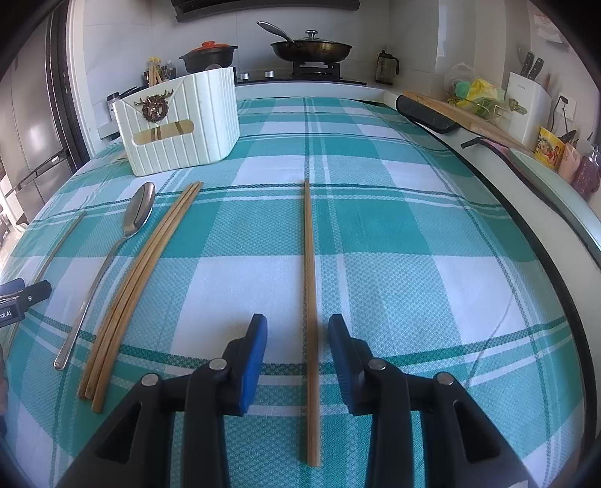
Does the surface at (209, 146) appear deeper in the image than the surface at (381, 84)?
no
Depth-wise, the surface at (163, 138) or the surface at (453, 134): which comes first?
surface at (163, 138)
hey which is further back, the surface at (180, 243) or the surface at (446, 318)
surface at (180, 243)
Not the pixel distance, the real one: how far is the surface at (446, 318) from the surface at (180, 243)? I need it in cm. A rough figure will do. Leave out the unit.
20
